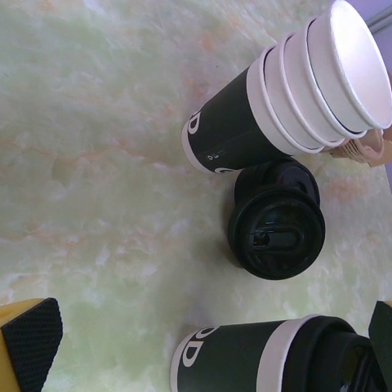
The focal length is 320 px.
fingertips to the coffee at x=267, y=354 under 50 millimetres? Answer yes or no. No
